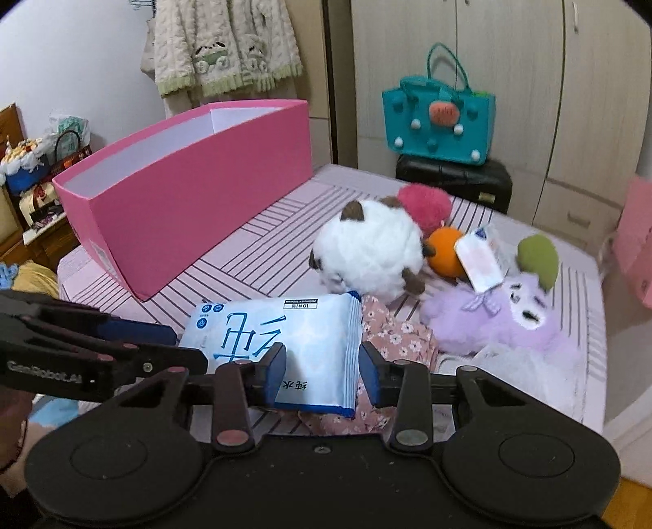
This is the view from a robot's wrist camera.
To place the green ball at <537, 256> at the wipes pack, which direction across the image would it travel, left or right?

left

Using the wrist camera's axes, express the position of the orange ball at <444, 263> relative to the wipes pack at <320, 329> as left/right, up/down and forward/back distances.

right 0.095 meters, up 0.040 meters and forward 0.058 meters

Going by the photo, to move the green ball at <537, 256> to where the white plush is, would you go right or left?

left

With the pink cloth at <408, 340> as the reference, is the white plush down or up on screen?

up

In the camera image, is the pink cloth at <408, 340> up or down from the green ball at <537, 256>?

down

